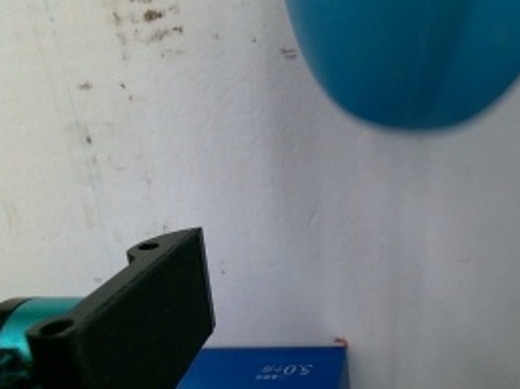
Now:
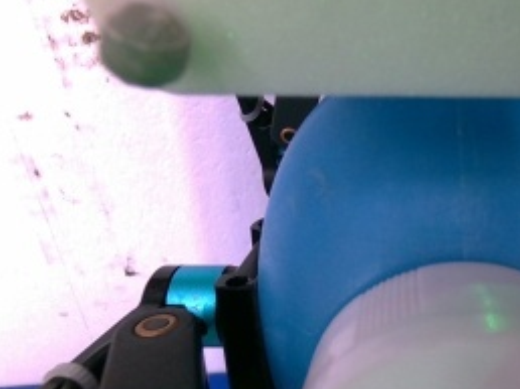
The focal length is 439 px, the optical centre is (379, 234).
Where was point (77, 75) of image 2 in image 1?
[136, 49]
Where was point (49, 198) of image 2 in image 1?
[97, 164]
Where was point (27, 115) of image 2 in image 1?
[86, 85]
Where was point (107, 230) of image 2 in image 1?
[147, 198]
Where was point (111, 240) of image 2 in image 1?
[150, 208]
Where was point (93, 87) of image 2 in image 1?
[149, 61]
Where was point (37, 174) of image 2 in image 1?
[89, 141]
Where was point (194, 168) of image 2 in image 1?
[234, 141]
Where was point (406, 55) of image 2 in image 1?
out of view
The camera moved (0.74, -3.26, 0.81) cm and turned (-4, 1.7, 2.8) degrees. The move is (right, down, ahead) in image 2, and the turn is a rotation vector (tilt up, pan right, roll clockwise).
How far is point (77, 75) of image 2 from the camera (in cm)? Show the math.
Match in image 1: (136, 49)
Lens distortion: small
With the camera's turn undone = (136, 49) rotated by (4, -1.7, -2.8) degrees = (100, 21)
Parallax in y = 21 - 75 = -54 px
Pixels from centre = 21 - 234 = -213 px
Depth = (focal length * move down - pixels from centre * move ahead) / parallax = (439 * (-3.26) - (-213) * 0.81) / (-54) = (-1431.14 - (-172.53)) / (-54) = -1258.61 / (-54) = 23.3 cm
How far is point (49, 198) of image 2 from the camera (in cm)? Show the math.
Match in image 1: (97, 164)
Lens distortion: small
With the camera's turn undone = (97, 164) rotated by (4, -1.7, -2.8) degrees = (70, 145)
Parallax in y = 145 - 198 = -53 px
Pixels from centre = 145 - 234 = -89 px
Depth = (focal length * move down - pixels from centre * move ahead) / parallax = (439 * (-3.26) - (-89) * 0.81) / (-53) = (-1431.14 - (-72.09)) / (-53) = -1359.05 / (-53) = 25.6 cm
